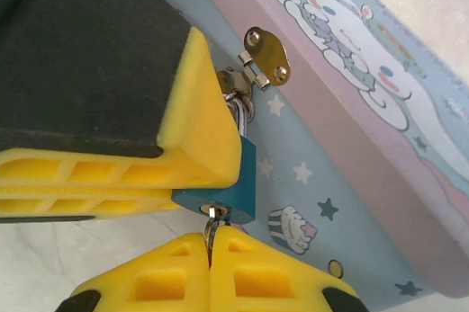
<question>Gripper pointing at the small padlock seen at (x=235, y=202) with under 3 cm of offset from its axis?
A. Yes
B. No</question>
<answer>A</answer>
